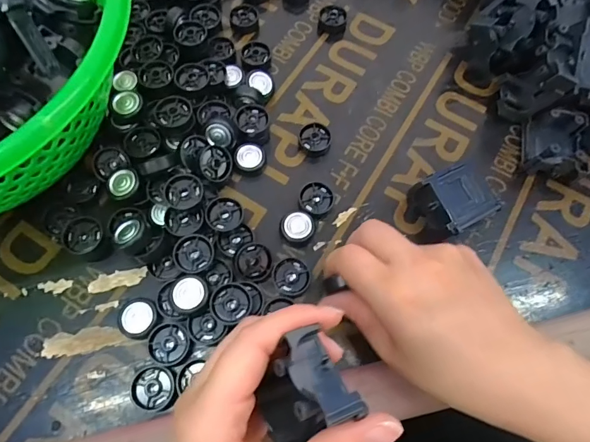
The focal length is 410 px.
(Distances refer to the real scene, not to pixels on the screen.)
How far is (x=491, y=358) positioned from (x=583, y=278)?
0.447ft

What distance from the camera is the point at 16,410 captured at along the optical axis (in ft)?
0.77

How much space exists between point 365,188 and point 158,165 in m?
0.14

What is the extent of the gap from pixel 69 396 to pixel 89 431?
0.02 m

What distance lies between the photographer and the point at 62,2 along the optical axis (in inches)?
9.54

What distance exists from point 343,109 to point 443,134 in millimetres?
79

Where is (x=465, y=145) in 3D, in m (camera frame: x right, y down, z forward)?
(0.130, -0.057, 0.313)

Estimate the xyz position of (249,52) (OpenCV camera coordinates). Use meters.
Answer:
(-0.036, -0.135, 0.330)

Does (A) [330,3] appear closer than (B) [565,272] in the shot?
No

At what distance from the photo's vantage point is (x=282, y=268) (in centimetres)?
26.4

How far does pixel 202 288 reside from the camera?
246mm

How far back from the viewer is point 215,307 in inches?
9.63

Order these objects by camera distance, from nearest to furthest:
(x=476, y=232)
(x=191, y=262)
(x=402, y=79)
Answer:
1. (x=191, y=262)
2. (x=476, y=232)
3. (x=402, y=79)

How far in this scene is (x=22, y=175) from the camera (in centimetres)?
22.5

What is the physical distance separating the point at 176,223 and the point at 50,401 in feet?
0.41

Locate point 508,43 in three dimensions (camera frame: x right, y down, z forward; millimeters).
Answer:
(162, -135, 312)

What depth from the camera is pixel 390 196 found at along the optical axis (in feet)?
0.97

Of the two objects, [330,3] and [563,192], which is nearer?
[563,192]

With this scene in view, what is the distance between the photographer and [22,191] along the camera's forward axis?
24.0 cm

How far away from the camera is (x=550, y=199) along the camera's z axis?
0.30 metres

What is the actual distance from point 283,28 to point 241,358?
11.39 inches

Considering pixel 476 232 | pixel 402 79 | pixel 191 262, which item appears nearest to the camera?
pixel 191 262
